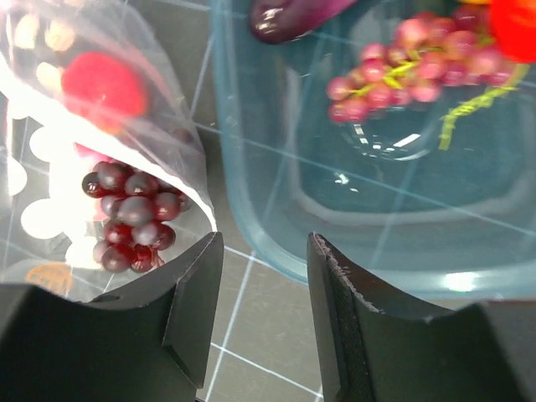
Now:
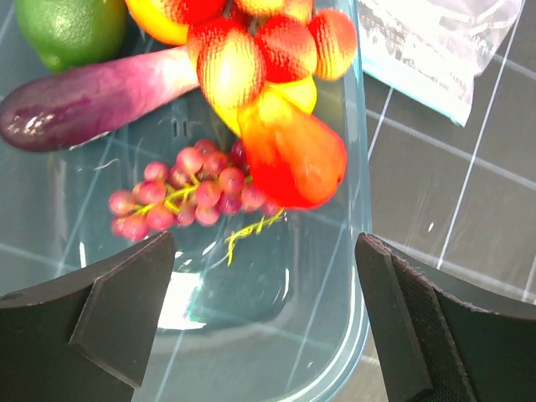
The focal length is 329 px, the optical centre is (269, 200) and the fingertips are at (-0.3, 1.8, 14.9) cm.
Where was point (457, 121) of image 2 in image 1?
out of view
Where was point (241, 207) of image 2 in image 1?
[467, 76]
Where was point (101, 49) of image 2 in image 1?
out of view
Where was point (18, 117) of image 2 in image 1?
[262, 13]
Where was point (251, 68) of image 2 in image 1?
out of view
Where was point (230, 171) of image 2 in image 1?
[460, 33]
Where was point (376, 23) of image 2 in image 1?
out of view
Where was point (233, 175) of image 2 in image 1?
[463, 38]
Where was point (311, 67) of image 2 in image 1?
out of view
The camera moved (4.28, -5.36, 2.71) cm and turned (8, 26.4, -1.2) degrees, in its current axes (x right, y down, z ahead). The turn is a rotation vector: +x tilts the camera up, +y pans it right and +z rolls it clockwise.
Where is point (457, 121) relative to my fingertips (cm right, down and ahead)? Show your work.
Same point in image 1: out of view, so can't triangulate
Depth by eye ≈ 30.0 cm
Right of the camera ≈ 17.4 cm
Down from the camera ≈ -7.3 cm
Offset = (right, down, depth) - fingertips = (17.4, -7.3, 30.0) - (-0.3, 1.8, 14.9) = (17.7, -9.1, 15.1) cm
Is that point where the fingertips would close? no
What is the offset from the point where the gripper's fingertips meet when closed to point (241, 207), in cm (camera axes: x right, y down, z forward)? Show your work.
Same point in image 1: (467, 76)
Lens distortion: small
With the camera's turn undone = (467, 76) rotated by (-8, -26.4, 1.2) degrees = (294, 142)
Parallax in y = 142 - 207 = -65 px
Pixels from centre = 142 - 200 = -58 px
Depth = (focal length × move down - pixels from centre × move ahead) / parallax = (329 × (-5.36) - (-58) × 2.71) / (-65) = (-1763.44 - (-157.18)) / (-65) = -1606.26 / (-65) = 24.7 cm
Right of the camera = (x - centre x) × depth / focal length = (241 - 269) × 24.7 / 329 = -2.1 cm
Down from the camera = (y - centre y) × depth / focal length = (207 - 200) × 24.7 / 329 = 0.5 cm
Offset = (right, down, depth) - fingertips = (-2.1, 0.5, 24.7) - (-0.3, 1.8, 14.9) = (-1.8, -1.3, 9.8) cm
Is that point where the fingertips would close? no
